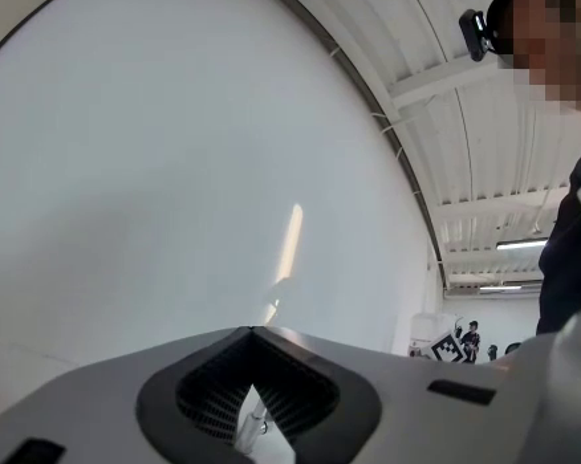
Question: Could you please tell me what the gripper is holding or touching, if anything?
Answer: Nothing that can be seen

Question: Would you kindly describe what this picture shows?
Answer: A wide-angle view from a gripper looks past its grey and black body toward a large pale wall, with a person partly in view at the right and a white ceiling with lights above.

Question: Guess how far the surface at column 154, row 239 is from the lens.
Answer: 34.1 cm

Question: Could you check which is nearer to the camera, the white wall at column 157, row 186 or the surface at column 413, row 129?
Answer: the white wall at column 157, row 186

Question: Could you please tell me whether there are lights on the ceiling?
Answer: Yes, there are lit lights on the ceiling.

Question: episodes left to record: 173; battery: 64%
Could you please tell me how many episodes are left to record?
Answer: There are 173 episodes left to record.

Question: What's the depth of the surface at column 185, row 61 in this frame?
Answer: 41.2 cm

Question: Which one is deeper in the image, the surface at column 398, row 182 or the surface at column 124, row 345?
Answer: the surface at column 398, row 182

